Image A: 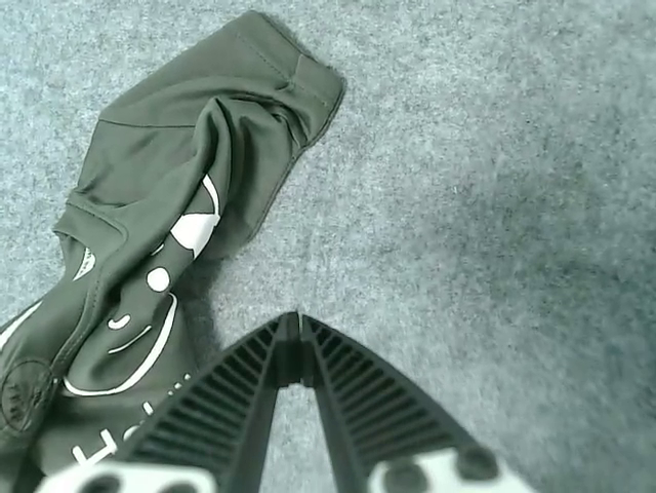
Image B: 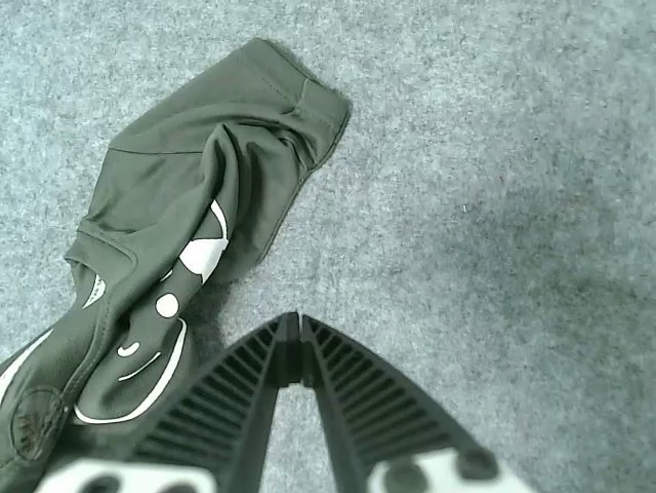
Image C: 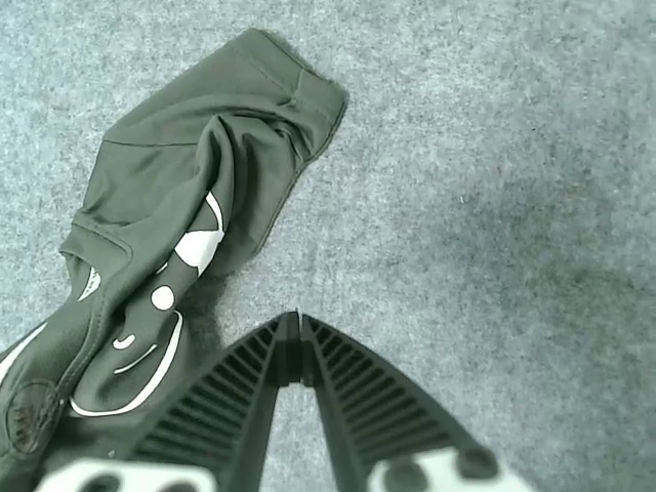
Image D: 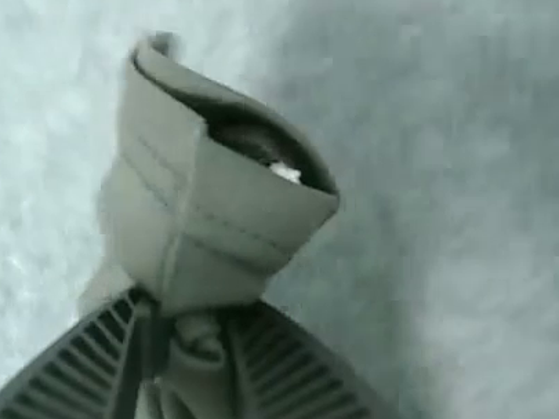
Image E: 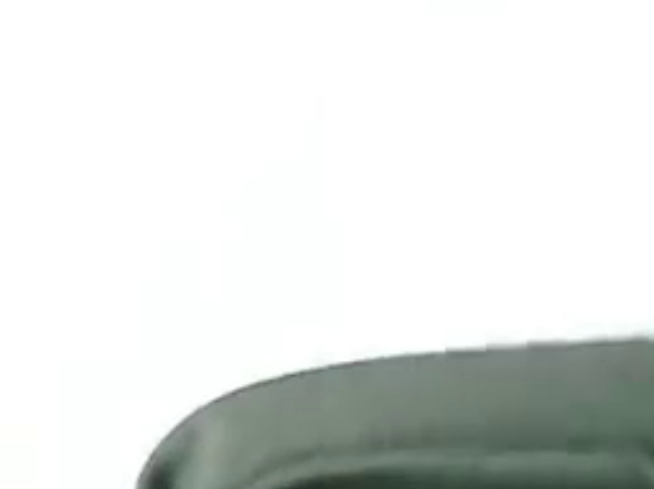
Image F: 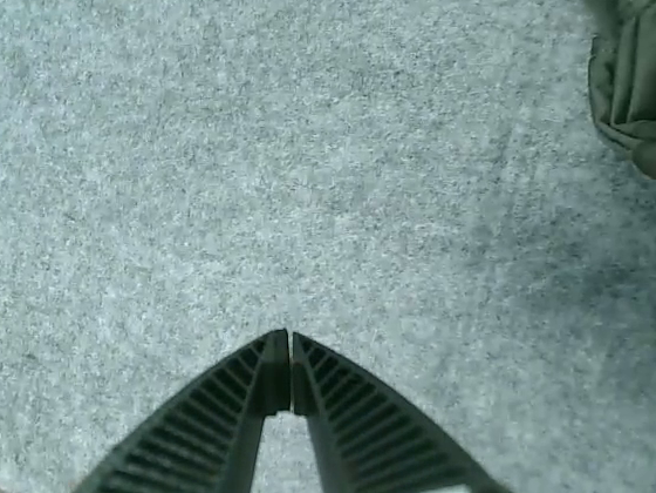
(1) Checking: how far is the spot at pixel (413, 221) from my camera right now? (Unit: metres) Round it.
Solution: Maybe 0.22 meters.
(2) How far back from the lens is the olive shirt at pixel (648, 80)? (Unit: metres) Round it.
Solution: I'd estimate 0.18 meters.
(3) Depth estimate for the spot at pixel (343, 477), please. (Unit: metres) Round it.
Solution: Depth: 0.09 meters.
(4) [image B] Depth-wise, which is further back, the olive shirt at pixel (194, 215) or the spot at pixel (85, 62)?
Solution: It's the spot at pixel (85, 62).
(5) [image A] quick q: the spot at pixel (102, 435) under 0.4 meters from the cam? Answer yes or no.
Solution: Yes
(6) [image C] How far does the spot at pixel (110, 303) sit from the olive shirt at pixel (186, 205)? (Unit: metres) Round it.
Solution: 0.06 meters
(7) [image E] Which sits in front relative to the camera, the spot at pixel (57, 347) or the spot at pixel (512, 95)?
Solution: The spot at pixel (512, 95) is closest.
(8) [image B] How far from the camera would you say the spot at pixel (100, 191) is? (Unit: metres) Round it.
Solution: 0.27 meters.
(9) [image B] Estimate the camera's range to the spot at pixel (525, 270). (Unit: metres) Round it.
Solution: I'd say 0.23 meters.
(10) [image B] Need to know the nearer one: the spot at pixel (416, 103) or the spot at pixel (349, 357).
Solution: The closer one is the spot at pixel (349, 357).
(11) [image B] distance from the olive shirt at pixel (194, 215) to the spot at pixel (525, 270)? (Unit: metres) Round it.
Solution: Looks like 0.17 meters.
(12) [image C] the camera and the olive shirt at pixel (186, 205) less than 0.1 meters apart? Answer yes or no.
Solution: No
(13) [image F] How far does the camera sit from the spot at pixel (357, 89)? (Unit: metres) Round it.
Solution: Estimated at 0.24 meters.
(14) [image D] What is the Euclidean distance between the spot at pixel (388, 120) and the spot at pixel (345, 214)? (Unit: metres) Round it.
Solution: About 0.04 meters, straight-line.
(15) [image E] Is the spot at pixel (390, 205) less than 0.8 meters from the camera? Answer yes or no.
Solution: Yes
